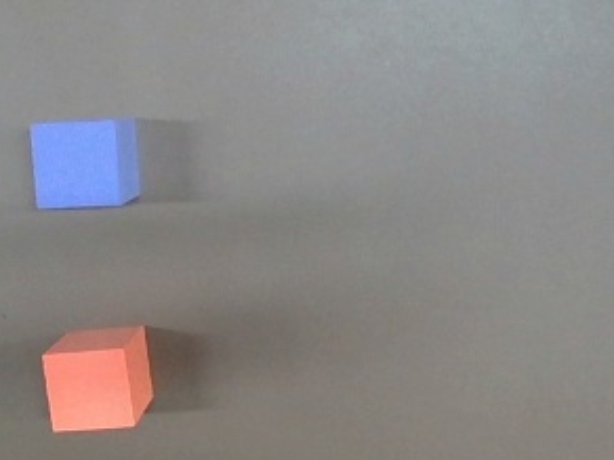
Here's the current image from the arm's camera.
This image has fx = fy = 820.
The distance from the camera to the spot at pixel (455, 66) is 0.60 m.
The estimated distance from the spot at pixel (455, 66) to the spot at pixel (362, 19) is 0.08 m.
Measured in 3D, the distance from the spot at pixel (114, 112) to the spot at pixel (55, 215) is 0.09 m.
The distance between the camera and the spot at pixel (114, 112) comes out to 0.62 m.
